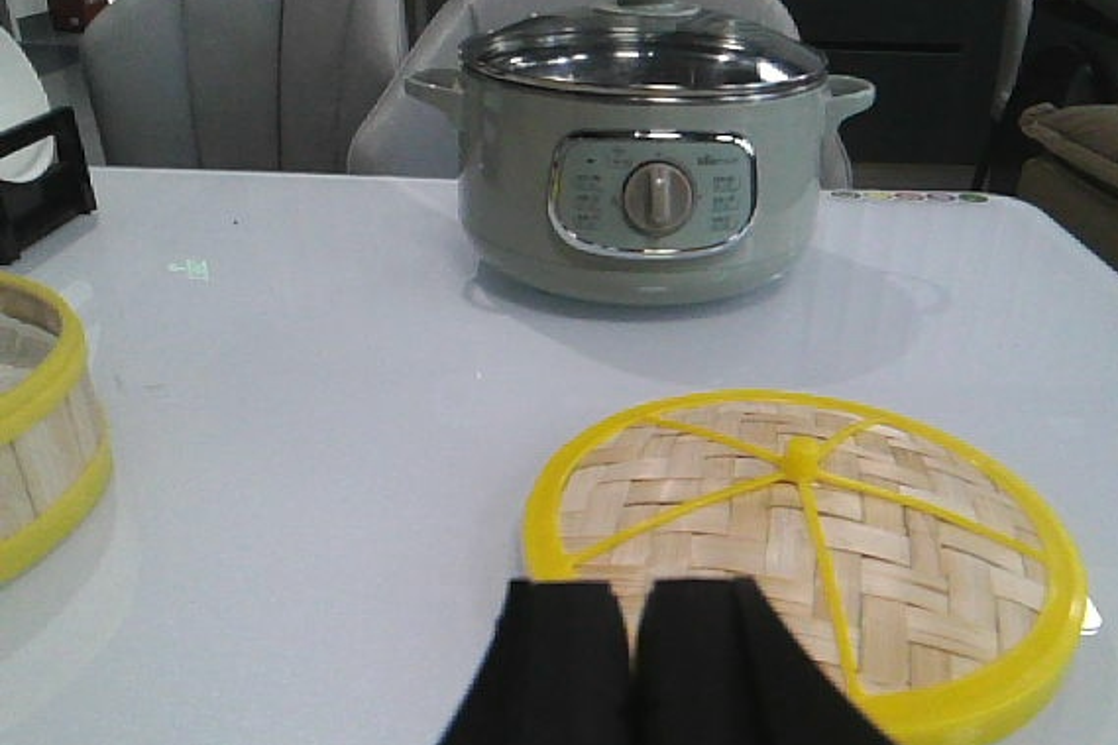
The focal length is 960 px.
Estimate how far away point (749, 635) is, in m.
0.100
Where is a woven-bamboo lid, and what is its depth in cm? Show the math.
Pixel: (914, 565)
Opposite edges: (570, 444), (1071, 653)
Size in the image = √((1071 − 570)² + (653 − 444)²) = 543 px
Physical size ≈ 21.3 cm
Depth = focal length × physical size ÷ size in the image = 960 × 21.3 ÷ 543 = 37.7 cm
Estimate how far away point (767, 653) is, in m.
0.096
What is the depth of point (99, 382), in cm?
51.3
